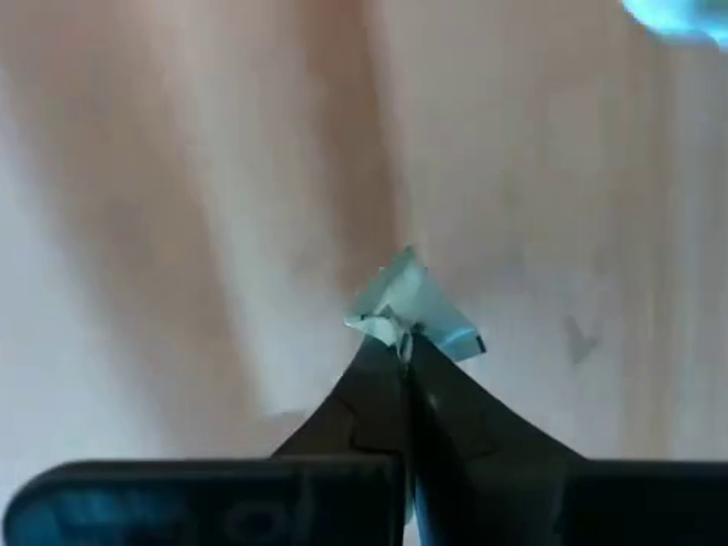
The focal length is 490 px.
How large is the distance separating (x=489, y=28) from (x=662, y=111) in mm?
39

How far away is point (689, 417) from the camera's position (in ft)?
0.399

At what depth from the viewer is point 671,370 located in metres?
0.118

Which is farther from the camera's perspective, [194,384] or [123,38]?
[194,384]

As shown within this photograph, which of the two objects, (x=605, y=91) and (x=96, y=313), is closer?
(x=605, y=91)

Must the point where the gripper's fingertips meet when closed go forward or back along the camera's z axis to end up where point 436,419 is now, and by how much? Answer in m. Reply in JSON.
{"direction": "back", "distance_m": 0.038}

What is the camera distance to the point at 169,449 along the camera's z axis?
0.133 m

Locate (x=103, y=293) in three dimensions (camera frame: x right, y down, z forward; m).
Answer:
(-0.064, 0.005, 0.120)

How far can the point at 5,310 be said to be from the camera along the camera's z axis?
0.123 m

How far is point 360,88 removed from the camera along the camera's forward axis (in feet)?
0.337

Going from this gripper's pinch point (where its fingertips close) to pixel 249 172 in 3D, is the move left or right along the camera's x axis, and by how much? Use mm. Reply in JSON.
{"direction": "left", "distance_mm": 34}

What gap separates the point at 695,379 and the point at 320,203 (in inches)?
3.91

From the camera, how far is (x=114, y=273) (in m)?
0.119

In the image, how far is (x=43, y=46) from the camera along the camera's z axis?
0.103m

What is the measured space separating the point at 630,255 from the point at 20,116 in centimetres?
14.0

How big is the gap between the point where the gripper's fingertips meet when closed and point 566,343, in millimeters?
40

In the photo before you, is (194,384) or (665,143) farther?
(194,384)

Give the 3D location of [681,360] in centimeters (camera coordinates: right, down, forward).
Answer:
(7.6, 2.1, 11.7)

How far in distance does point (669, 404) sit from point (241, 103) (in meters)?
0.124

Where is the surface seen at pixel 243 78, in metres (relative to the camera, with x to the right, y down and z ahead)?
(-0.025, -0.041, 0.103)

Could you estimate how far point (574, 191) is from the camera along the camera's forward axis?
4.20 inches

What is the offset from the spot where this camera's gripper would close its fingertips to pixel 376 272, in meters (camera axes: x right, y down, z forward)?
(-0.006, -0.020, 0.005)

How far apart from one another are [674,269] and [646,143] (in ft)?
0.097

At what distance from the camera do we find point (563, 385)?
0.121 metres
